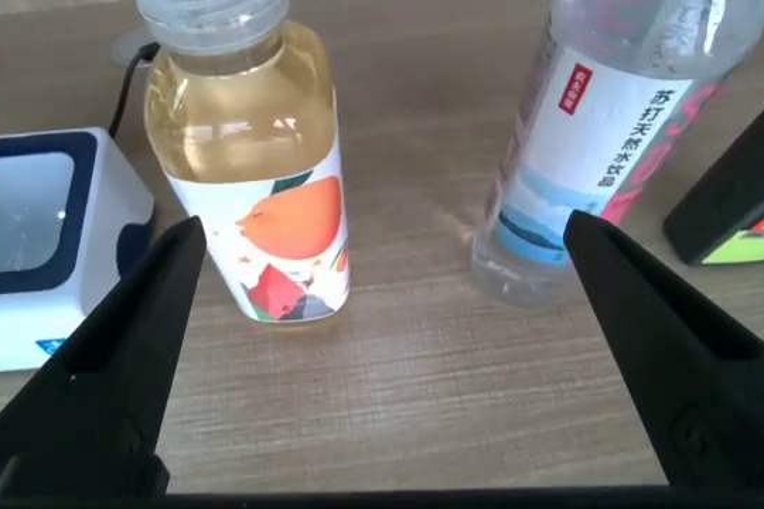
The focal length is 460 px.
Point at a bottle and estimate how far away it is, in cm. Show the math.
Location: (239, 105)
Opposite edges: (162, 165), (338, 150)
Apparent span = √((338 − 162)² + (165 − 150)²) = 177 px
Physical span ≈ 5.9 cm
Distance = focal length × physical span ÷ apparent span = 460 × 5.9 ÷ 177 = 15.3 cm
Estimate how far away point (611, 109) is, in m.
0.142
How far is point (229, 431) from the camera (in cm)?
22.3
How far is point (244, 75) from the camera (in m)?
0.140
